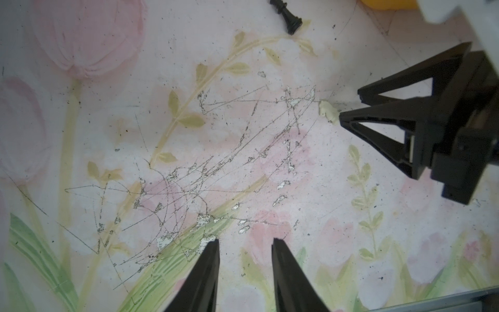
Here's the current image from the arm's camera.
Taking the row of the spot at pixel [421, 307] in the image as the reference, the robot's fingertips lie above it.
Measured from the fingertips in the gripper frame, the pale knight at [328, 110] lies 103mm to the right, 32mm up and 157mm forward.
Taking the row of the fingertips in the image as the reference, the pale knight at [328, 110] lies above it.
